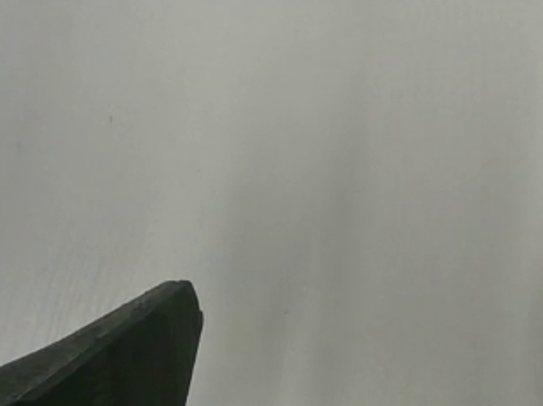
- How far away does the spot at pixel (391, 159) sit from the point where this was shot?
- I'd estimate 11.4 in.
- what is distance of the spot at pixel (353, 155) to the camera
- The spot at pixel (353, 155) sits about 11.4 in away.
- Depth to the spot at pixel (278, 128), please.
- Roughly 11.4 in from the viewpoint.
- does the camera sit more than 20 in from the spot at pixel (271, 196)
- No
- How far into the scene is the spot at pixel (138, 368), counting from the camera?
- The depth is 4.9 in.
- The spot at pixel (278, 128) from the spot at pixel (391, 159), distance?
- ~1.8 in
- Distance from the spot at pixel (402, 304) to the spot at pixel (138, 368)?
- Around 6.6 in.
